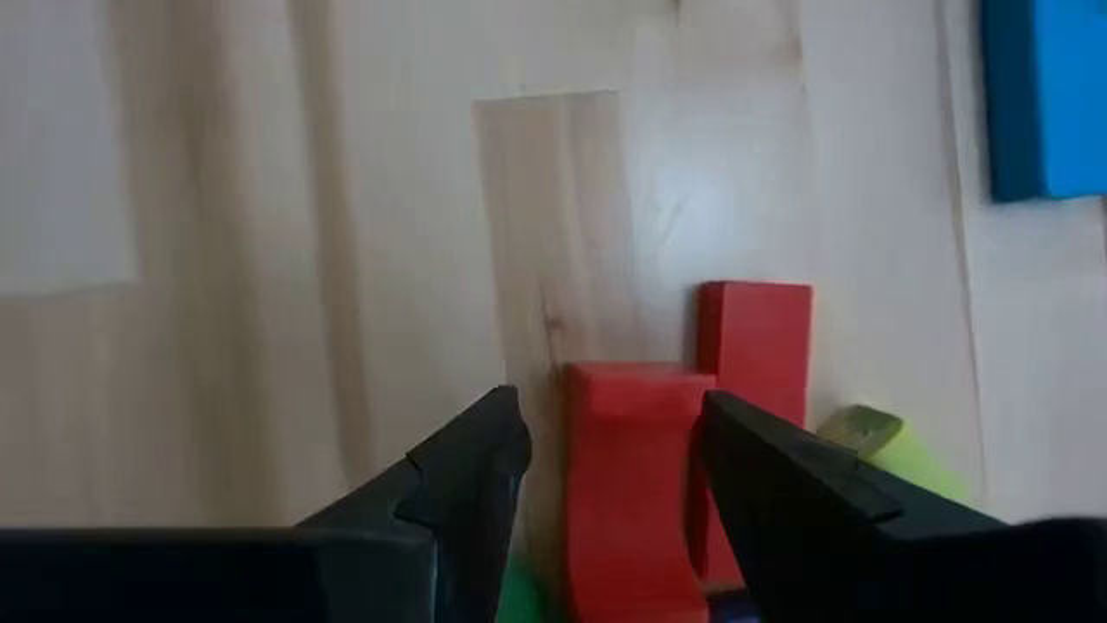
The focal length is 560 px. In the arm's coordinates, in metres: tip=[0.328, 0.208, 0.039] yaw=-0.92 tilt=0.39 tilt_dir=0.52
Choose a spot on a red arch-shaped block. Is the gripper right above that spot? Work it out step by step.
Red arch-shaped block: at (627, 471)
Spot straight below the gripper: (609, 403)
Error right in the picture ≈ 0.005 m
Error up in the picture ≈ -0.015 m
Picture right, in the arm's axes = (cos(yaw), sin(yaw)) = (cos(-0.92), sin(-0.92)) = (0.606, -0.796)
Picture up, in the arm's axes = (-sin(yaw), cos(yaw)) = (0.796, 0.606)
Move = error right · picture right + error up · picture up = 0.005 · (0.606, -0.796) + (-0.015) · (0.796, 0.606) = (-0.009, -0.013) m
New position = tip + move = (0.328, 0.208) + (-0.009, -0.013) = (0.319, 0.195) m
Length of the move = √((-0.009)² + (-0.013)²) = 0.016 m
Lined up (within 0.02 m)? 0.016 < 0.02, so yes
